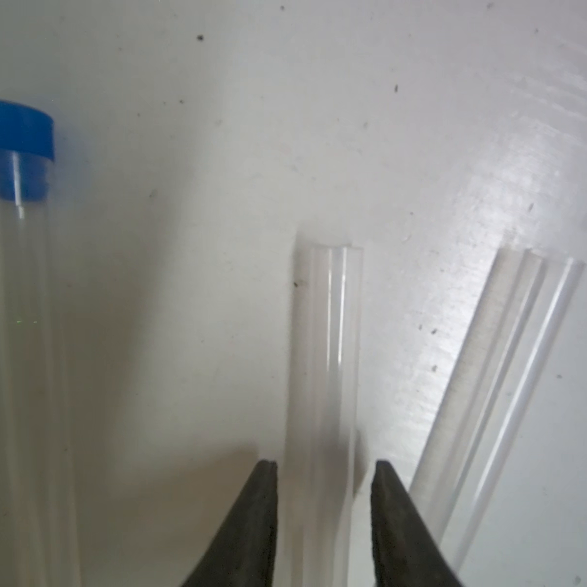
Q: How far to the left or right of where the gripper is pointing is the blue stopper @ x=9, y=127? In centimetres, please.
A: Maybe 7.8 centimetres to the left.
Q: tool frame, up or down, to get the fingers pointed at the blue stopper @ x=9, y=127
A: Move up.
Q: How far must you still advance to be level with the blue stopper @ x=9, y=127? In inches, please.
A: Approximately 1.0 inches.
